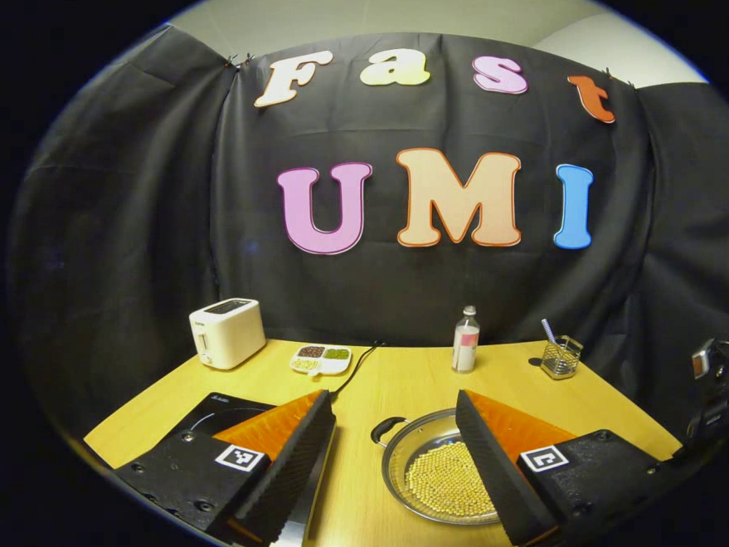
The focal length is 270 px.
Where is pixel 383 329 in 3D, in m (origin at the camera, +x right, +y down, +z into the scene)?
(0.055, 0.190, 0.781)

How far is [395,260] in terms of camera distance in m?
0.735

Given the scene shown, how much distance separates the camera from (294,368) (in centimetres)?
59.8

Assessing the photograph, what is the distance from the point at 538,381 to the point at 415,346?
38.3 centimetres

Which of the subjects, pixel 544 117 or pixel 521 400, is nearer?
pixel 521 400

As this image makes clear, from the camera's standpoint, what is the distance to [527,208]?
0.606 m

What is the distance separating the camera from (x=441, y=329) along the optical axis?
2.420 feet

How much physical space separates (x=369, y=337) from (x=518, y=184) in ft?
2.210

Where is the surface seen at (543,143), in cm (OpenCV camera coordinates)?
(49.9, -43.6, 54.8)

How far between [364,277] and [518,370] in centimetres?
51.7

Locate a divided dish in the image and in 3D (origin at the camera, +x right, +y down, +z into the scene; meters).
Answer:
(321, 358), at (-0.115, 0.248, 0.647)

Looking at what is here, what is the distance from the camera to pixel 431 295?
0.726 meters

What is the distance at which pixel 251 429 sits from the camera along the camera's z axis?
9.3 cm

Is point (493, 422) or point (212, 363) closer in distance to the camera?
point (493, 422)

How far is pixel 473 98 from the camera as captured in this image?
1.893ft

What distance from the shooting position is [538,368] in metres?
0.534

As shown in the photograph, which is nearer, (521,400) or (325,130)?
(521,400)

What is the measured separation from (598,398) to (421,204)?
0.713 m

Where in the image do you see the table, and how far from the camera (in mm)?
(396,373), 602 mm
